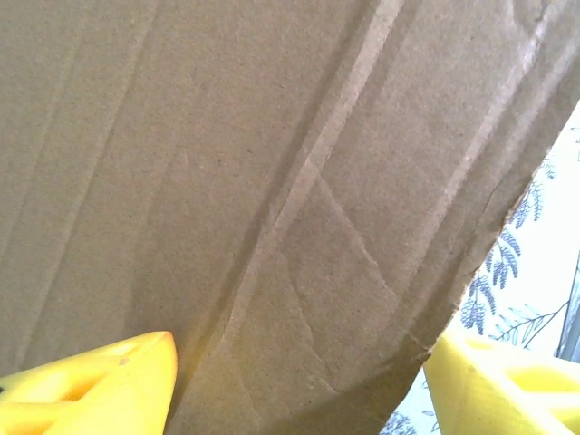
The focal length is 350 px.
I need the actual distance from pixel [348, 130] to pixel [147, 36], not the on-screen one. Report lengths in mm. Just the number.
66
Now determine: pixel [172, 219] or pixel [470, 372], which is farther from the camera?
pixel [172, 219]
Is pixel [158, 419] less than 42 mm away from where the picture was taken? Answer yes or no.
No.
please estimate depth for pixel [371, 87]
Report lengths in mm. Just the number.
92
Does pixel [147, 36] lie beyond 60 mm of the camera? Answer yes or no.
Yes.
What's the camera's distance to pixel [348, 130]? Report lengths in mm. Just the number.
94
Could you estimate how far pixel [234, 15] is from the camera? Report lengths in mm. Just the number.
97
